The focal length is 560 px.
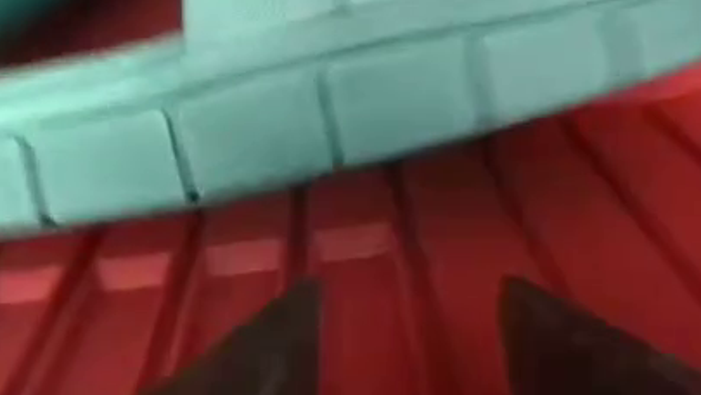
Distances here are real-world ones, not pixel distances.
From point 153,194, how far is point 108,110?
0.066 ft

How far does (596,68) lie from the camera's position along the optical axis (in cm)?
12.0

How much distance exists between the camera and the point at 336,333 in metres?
0.12

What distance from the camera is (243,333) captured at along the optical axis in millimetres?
78

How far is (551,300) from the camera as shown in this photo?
0.09 m

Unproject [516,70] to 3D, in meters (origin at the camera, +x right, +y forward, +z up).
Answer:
(0.035, 0.118, 0.027)

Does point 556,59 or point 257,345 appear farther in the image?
point 556,59

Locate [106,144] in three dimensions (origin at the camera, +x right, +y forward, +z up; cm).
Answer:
(-5.2, 12.1, 1.1)

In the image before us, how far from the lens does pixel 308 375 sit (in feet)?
0.29

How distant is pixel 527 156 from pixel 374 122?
6.1 cm

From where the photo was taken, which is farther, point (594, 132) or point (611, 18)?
point (594, 132)

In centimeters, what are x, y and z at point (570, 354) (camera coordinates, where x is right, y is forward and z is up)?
(3.1, 7.7, -2.2)

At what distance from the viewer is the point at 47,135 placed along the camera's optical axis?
0.395 feet

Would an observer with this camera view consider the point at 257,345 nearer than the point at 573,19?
Yes

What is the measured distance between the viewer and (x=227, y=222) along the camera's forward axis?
157 mm

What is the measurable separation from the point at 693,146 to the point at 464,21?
3.21 inches

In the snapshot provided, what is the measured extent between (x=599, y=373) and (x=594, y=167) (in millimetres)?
94

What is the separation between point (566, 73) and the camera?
119mm

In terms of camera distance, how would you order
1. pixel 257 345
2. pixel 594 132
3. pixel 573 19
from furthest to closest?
pixel 594 132 > pixel 573 19 > pixel 257 345

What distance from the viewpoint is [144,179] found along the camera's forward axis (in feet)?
0.40

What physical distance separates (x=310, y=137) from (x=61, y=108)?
5.2 cm

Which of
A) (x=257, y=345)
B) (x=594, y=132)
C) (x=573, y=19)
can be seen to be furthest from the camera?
(x=594, y=132)
